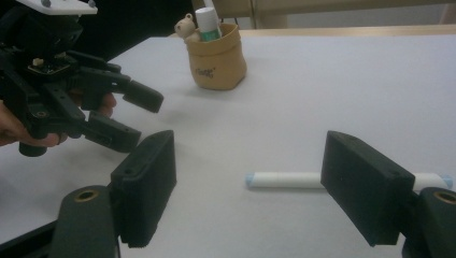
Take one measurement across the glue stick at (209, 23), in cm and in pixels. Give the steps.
Real size ≈ 2.6 cm
Endpoints: (199, 26), (218, 21)
Size in pixels = √((218 - 199)² + (26 - 21)²) = 20 px
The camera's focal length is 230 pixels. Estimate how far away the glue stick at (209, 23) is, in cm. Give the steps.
Distance = focal length · real size / size in pixels = 230 · 2.6 / 20 = 29.9 cm
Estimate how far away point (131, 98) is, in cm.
26.0
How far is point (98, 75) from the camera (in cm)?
23.5
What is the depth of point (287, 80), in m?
0.336
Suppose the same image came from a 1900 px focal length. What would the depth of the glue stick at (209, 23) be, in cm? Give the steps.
Distance = focal length · real size / size in pixels = 1900 · 2.6 / 20 = 247.0 cm
